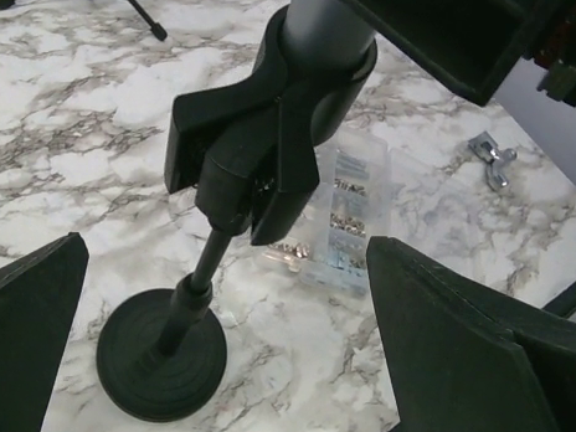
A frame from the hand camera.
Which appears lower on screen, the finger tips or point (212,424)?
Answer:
point (212,424)
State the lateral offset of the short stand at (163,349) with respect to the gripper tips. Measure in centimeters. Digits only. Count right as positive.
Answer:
-6.4
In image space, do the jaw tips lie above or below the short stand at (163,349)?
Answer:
above
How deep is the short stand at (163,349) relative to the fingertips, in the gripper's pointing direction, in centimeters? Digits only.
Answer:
7.1
